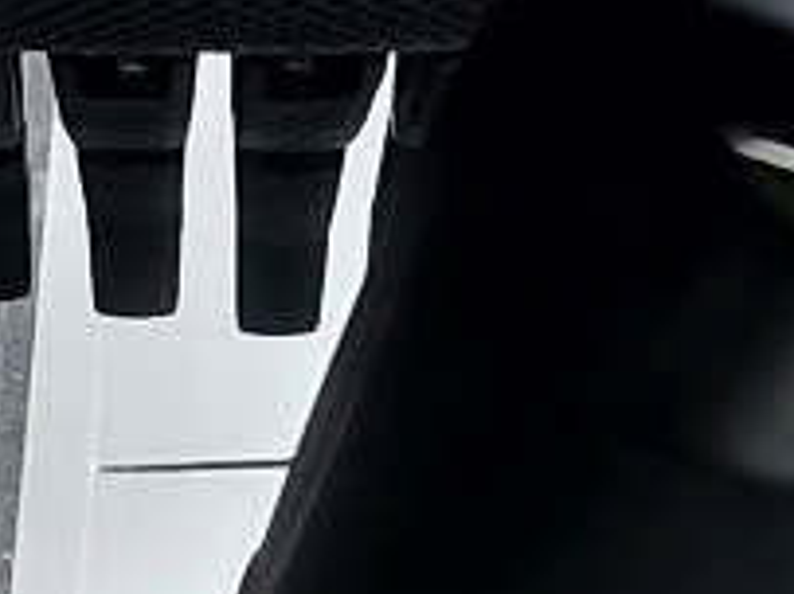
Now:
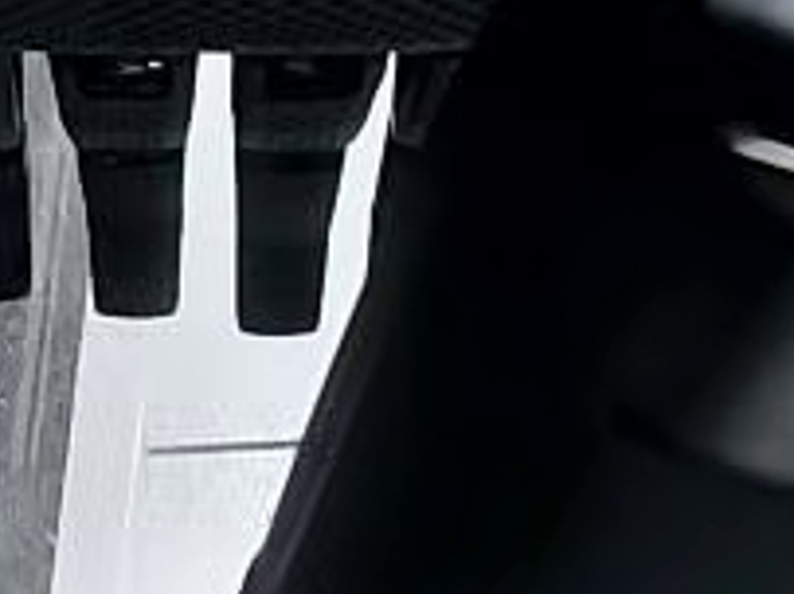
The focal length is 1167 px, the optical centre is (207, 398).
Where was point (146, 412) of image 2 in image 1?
[100, 429]
